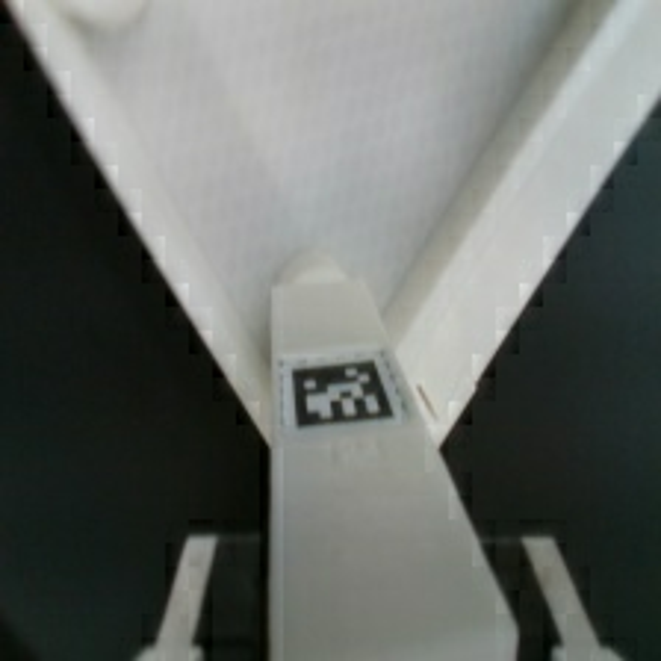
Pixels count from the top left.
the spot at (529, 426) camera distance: 21.1 cm.
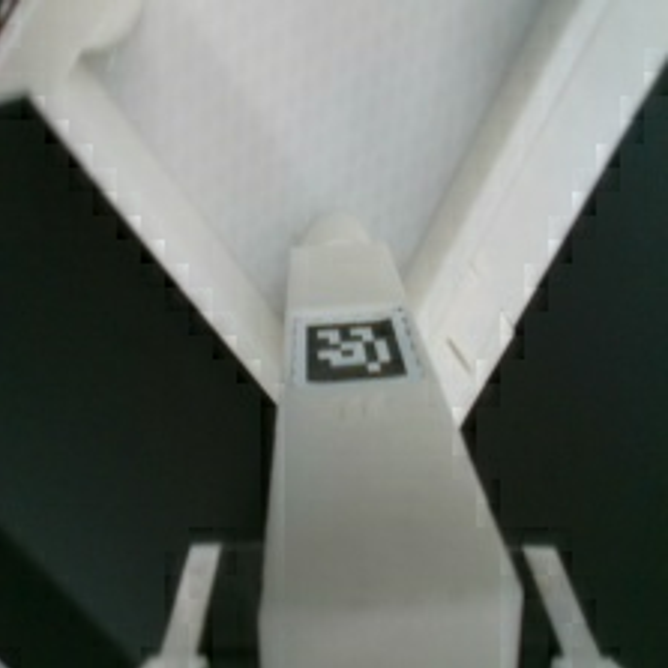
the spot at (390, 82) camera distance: 16.7 cm.
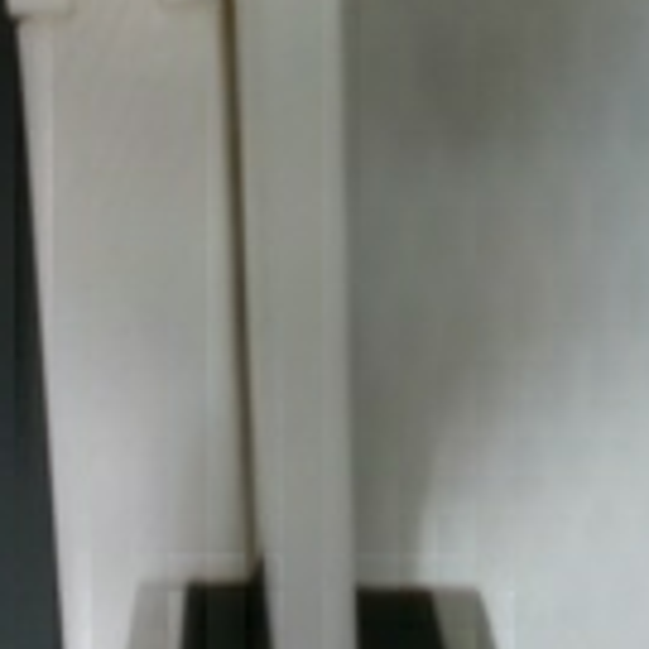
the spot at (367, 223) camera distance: 8.3 cm.
